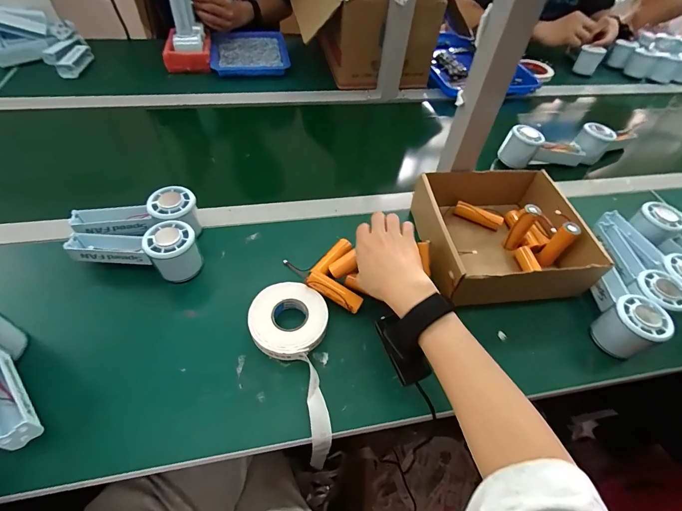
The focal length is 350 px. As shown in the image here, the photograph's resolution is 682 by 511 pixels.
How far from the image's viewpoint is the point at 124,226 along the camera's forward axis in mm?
457

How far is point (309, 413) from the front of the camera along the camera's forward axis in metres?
0.356

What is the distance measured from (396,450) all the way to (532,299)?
0.496 metres

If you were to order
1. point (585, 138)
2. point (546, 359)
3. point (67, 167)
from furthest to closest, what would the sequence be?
point (67, 167) > point (585, 138) > point (546, 359)

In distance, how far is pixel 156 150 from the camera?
124.8 centimetres

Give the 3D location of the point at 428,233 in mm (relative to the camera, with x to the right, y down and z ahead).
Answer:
(120, -30, 481)

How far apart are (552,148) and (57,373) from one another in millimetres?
798

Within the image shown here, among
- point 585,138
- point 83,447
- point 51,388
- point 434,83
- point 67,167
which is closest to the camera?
point 83,447

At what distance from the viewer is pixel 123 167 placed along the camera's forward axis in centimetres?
126.5

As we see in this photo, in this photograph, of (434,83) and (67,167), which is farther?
(67,167)

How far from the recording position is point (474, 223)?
54.5 cm

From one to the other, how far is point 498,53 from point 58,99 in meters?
0.773

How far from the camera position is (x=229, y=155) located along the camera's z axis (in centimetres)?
123.4

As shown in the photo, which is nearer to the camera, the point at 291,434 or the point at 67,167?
the point at 291,434

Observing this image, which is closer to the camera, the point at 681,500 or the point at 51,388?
the point at 51,388

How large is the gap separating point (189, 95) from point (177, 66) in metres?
0.106

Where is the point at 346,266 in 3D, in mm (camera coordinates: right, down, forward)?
(7, 14, 441)

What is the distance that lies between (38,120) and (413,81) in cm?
109.1

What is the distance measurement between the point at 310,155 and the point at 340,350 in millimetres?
920

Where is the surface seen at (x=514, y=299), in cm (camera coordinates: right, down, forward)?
(22.9, 5.8, 46.0)

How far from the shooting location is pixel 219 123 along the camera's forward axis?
111.3 cm

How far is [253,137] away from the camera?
3.753 feet

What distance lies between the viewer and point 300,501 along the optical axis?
1.684 ft
